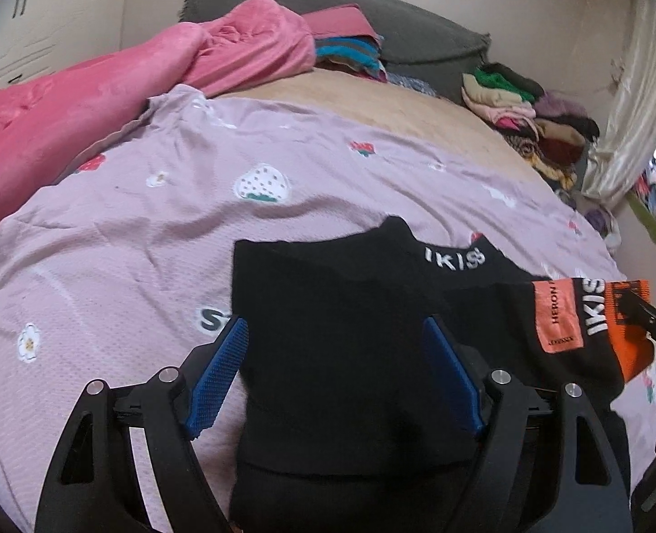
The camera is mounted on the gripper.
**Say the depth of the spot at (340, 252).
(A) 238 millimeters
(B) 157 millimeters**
A

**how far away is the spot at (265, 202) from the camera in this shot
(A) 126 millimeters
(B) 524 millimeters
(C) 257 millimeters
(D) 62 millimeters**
C

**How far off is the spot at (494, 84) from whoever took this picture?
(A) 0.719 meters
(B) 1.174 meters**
B

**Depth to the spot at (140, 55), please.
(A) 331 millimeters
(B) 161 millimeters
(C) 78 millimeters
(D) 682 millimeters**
A

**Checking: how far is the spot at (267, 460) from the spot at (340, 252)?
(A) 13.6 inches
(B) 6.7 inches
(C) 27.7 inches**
B

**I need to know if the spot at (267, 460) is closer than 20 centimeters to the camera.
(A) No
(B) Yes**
B

